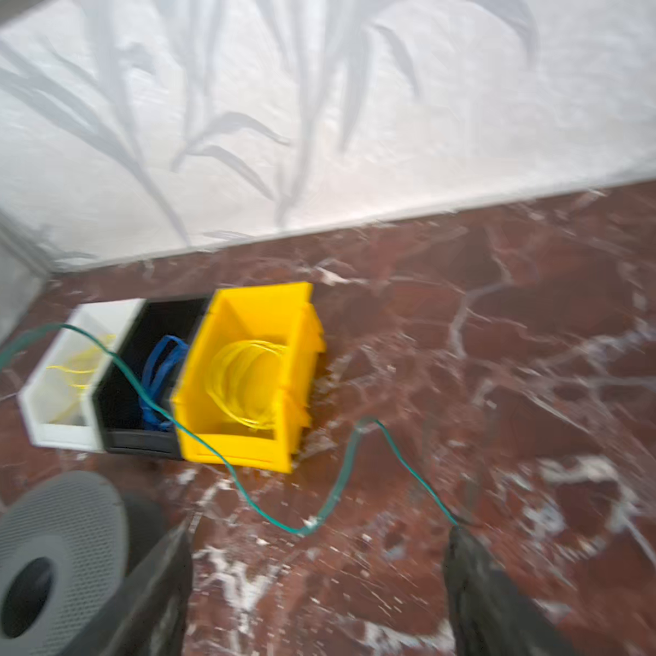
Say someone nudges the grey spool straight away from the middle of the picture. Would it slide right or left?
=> left
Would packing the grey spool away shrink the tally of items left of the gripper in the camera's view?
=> yes
